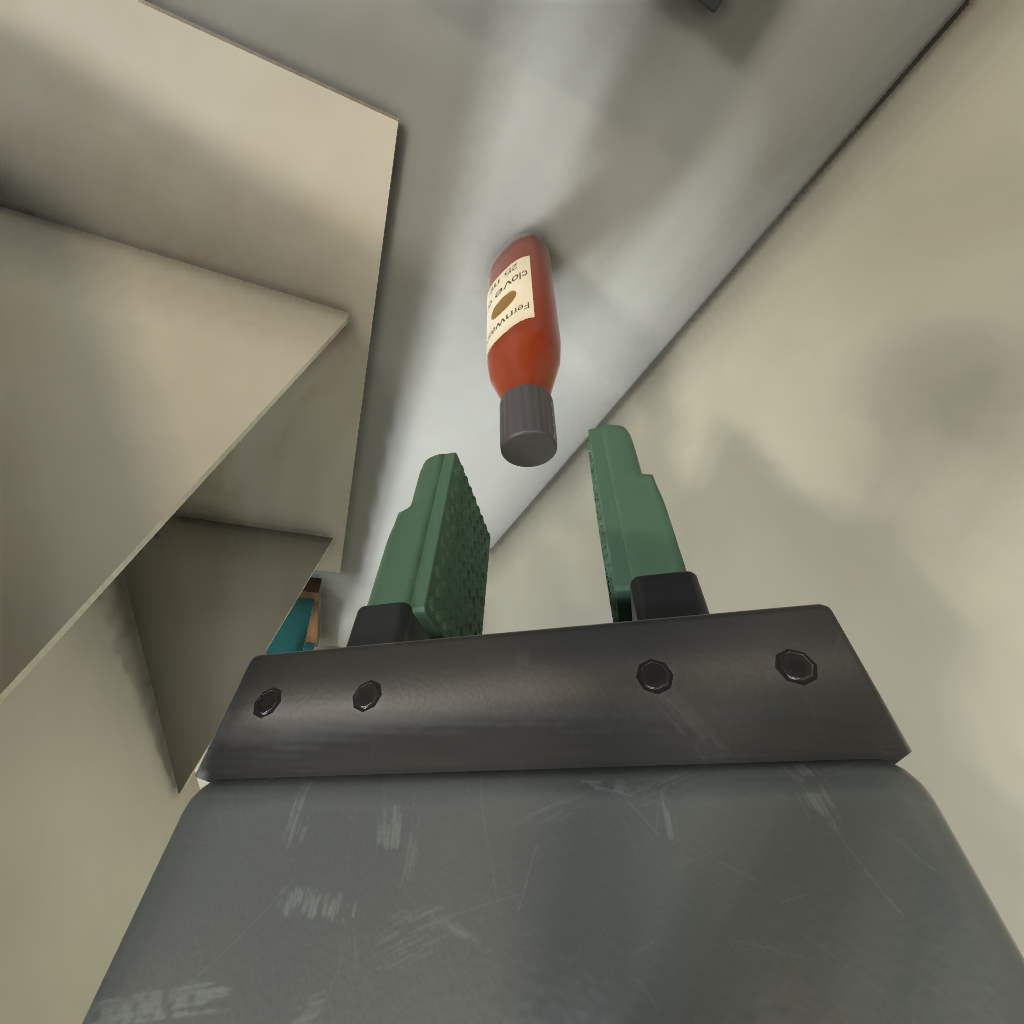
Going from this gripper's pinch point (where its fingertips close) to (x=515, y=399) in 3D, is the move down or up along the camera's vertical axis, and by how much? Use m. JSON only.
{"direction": "up", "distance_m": 0.030}

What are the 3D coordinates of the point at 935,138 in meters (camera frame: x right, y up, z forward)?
(0.133, 0.118, 0.135)

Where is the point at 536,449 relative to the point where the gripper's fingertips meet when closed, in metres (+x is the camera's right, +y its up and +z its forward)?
(0.001, 0.013, 0.007)

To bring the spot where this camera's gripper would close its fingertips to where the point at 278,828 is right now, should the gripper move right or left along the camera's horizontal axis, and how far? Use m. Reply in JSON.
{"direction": "left", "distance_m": 0.037}

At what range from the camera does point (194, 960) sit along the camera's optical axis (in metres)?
0.048

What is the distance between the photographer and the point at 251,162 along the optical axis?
0.521 ft

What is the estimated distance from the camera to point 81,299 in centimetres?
16.2

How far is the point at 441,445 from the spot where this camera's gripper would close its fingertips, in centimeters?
18.6

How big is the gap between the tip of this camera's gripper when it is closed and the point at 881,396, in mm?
114

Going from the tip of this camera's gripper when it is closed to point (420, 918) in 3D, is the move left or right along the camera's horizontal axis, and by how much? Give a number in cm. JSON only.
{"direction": "left", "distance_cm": 1.6}

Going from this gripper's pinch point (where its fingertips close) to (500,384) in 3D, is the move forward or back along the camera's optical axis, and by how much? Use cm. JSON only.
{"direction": "forward", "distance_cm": 2.1}

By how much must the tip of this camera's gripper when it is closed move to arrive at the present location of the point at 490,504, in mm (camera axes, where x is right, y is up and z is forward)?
(-25, 0, 241)

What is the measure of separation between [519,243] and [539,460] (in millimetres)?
103

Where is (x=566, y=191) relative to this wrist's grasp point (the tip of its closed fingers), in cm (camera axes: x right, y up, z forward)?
(1.5, 12.2, 4.1)

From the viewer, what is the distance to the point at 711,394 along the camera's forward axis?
203 millimetres

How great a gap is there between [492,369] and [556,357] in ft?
0.078

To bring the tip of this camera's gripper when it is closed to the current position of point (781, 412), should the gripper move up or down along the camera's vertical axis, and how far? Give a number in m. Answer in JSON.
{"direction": "up", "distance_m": 0.032}

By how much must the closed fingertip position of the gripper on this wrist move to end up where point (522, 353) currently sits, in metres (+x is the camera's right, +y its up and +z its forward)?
(-0.003, 0.048, 0.016)

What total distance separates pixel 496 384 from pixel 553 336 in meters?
0.026

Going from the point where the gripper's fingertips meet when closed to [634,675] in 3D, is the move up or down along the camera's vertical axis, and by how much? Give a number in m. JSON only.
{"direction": "down", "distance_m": 0.030}
